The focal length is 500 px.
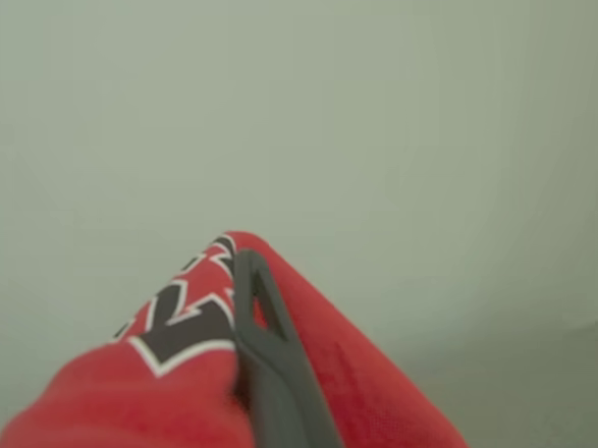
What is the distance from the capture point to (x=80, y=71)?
504 millimetres

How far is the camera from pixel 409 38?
640 mm

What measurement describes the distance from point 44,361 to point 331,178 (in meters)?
0.417

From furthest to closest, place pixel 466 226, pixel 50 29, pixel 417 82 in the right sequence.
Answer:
pixel 466 226, pixel 417 82, pixel 50 29

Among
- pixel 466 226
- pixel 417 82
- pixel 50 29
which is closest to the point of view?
pixel 50 29

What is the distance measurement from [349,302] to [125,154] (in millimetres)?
359

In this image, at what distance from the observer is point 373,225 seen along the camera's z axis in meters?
0.695

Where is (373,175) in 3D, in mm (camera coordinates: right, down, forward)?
(92, -58, 674)

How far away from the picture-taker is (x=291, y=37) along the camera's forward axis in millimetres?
585

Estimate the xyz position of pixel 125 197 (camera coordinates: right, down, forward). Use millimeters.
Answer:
(-191, -32, 556)

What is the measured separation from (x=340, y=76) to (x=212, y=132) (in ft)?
0.527

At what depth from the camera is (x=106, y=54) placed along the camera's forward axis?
510 millimetres

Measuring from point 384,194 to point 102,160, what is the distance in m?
0.354

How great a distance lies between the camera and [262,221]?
62.3 cm

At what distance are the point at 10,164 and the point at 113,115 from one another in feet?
0.388

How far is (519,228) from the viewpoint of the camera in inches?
31.94

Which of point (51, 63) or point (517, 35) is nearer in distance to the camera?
point (51, 63)

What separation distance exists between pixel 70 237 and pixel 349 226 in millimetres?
349

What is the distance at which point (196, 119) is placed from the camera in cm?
56.6

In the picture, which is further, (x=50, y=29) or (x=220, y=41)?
(x=220, y=41)

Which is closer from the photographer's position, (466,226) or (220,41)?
(220,41)

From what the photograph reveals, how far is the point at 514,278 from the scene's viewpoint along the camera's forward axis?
2.797 ft

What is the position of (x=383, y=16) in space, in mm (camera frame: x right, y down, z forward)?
(91, -227, 620)
